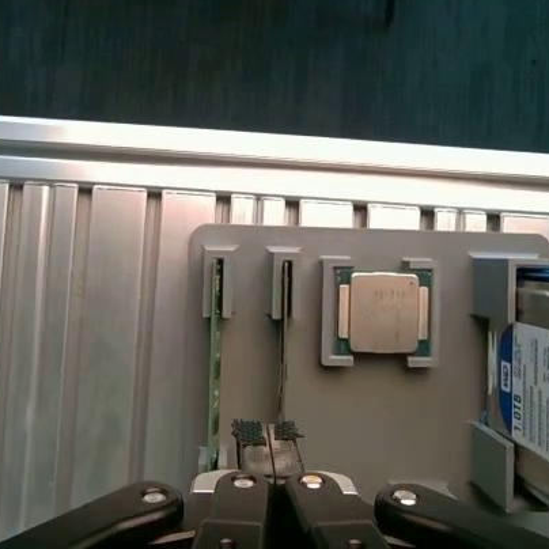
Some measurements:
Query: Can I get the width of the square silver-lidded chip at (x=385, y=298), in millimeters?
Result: 38 millimeters
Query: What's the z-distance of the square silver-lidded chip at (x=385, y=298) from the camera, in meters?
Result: 0.289 meters
